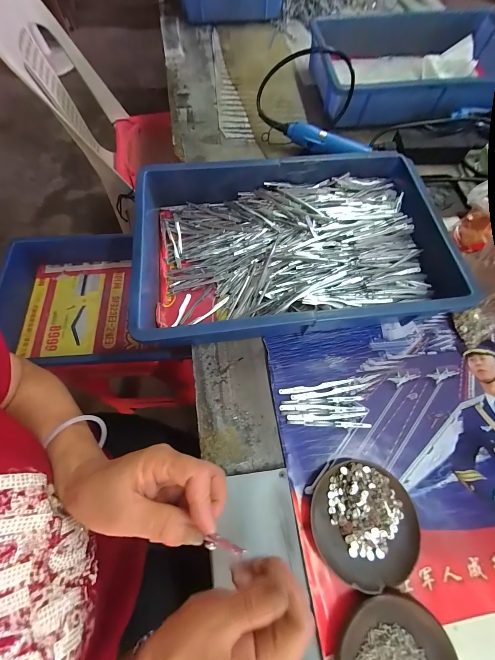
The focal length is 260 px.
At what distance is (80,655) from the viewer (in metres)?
0.190

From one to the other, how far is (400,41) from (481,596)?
106.0 centimetres

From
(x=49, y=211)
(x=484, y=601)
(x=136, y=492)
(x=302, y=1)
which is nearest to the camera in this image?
(x=136, y=492)

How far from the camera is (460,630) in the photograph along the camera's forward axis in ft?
0.848

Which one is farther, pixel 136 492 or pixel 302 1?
pixel 302 1

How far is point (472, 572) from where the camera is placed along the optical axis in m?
0.277

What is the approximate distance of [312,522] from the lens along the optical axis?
0.913ft

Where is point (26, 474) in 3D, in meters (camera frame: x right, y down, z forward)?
(-0.166, 0.108, 0.194)

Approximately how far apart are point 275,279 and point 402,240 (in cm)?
20.5

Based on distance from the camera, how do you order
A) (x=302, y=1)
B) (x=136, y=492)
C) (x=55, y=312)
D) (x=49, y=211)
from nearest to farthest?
1. (x=136, y=492)
2. (x=55, y=312)
3. (x=302, y=1)
4. (x=49, y=211)

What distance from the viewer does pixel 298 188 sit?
1.453ft

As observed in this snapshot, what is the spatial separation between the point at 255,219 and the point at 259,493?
38.3 centimetres

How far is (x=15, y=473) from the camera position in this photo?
0.616 feet

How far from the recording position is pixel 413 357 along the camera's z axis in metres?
0.371

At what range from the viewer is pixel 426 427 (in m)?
0.335

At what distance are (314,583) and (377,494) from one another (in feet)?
0.369

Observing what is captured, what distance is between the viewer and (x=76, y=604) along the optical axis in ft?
0.660

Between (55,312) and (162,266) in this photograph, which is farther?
(55,312)

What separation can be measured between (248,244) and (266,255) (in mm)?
37

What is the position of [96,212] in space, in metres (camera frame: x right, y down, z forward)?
(-0.743, -0.579, 1.291)

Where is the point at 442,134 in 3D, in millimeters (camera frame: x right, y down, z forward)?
(376, -376, 505)

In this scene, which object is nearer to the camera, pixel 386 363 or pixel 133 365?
pixel 386 363

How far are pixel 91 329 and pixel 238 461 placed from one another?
445 mm
